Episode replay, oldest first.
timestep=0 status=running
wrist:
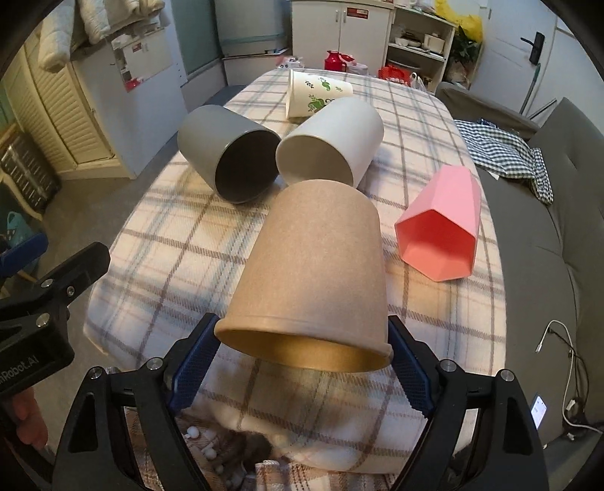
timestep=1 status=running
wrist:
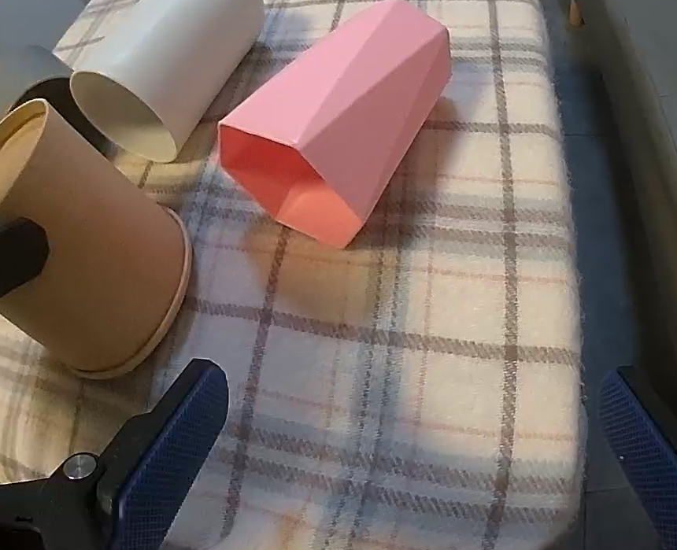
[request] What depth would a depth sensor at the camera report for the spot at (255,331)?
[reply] 7.5 in.
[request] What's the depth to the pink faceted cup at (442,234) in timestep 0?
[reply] 5.7 in.
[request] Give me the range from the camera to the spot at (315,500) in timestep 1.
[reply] 6.2 in.
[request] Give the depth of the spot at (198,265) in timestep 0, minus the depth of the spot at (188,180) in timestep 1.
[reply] -2.3 in.
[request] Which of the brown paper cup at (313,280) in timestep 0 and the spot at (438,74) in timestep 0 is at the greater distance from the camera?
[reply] The spot at (438,74) in timestep 0.
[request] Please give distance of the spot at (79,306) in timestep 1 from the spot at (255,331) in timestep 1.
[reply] 2.7 in.
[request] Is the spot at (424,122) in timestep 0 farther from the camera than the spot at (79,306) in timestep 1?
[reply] Yes.
